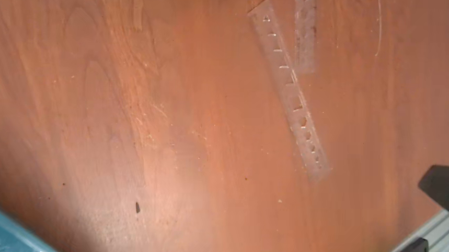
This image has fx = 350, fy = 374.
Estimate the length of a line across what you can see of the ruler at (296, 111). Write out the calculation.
Actual span ≈ 20.5 cm
Edge pixels: (258, 5), (320, 178)
Apparent span = √((320 - 258)² + (178 - 5)²) = 184 px
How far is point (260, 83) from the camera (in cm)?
35.4
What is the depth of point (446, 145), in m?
0.553
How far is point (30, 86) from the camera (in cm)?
25.2
